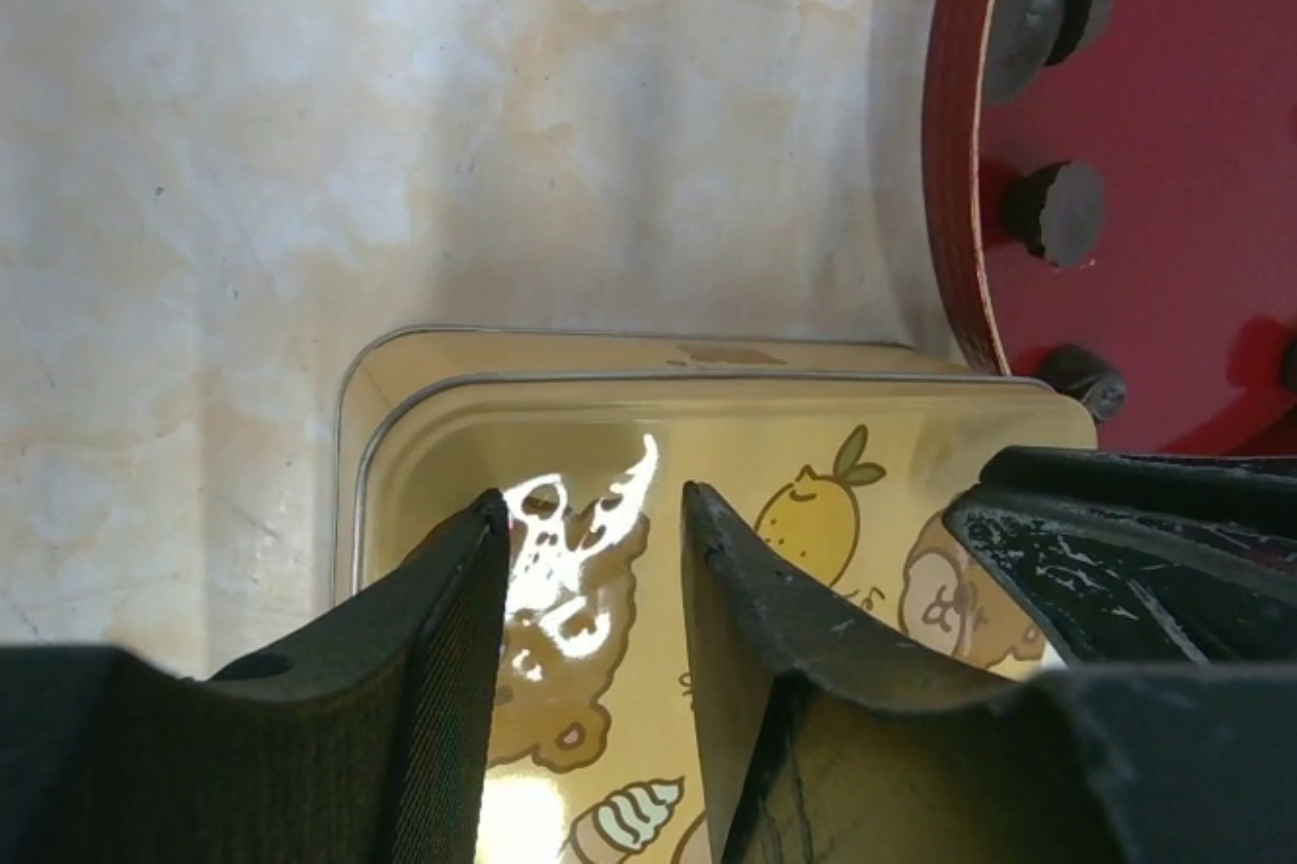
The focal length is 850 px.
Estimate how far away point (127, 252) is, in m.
0.171
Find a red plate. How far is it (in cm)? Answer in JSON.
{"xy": [1202, 102], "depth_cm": 27.4}
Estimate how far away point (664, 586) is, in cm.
16.9
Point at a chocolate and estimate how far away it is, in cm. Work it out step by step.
Position in the image: (1052, 205)
Endpoints: (1001, 214), (1104, 214)
Apparent size = 1104 - 1001 = 103 px
Actual size: about 2.9 cm
Distance = focal length * actual size / apparent size = 850 * 2.9 / 103 = 23.9 cm
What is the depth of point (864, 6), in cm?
22.0
